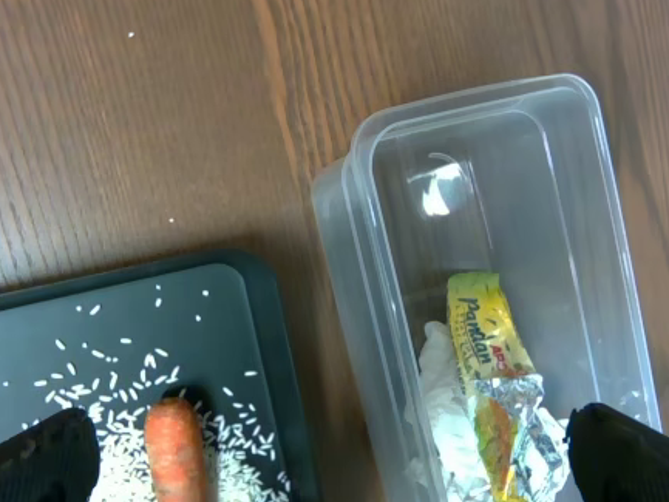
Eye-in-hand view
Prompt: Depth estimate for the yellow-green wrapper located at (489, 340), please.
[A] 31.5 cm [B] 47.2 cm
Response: A

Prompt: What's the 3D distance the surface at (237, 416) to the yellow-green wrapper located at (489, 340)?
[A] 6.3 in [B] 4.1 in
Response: A

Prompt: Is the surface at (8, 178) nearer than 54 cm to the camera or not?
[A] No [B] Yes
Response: B

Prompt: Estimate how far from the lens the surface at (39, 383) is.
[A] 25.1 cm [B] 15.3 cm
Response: A

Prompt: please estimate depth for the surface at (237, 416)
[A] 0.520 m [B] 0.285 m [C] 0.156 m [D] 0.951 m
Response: B

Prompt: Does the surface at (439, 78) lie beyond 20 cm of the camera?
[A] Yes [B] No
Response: A

